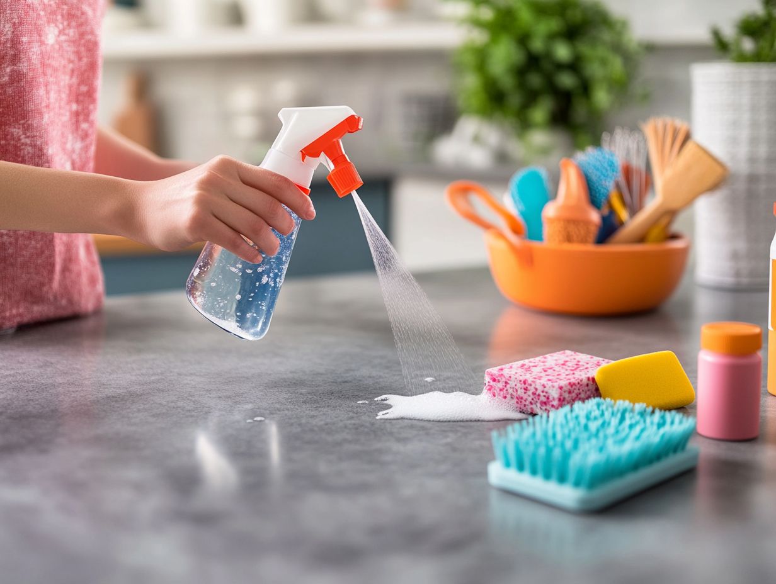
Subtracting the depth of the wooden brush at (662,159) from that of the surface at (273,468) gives -49.7 centimeters.
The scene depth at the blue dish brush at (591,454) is 91.1 centimeters.
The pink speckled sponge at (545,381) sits 105.8 centimeters from the camera.
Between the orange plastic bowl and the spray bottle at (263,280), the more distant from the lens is the orange plastic bowl.
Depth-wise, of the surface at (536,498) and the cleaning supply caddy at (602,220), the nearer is the surface at (536,498).
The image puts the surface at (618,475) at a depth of 92.2 centimeters.
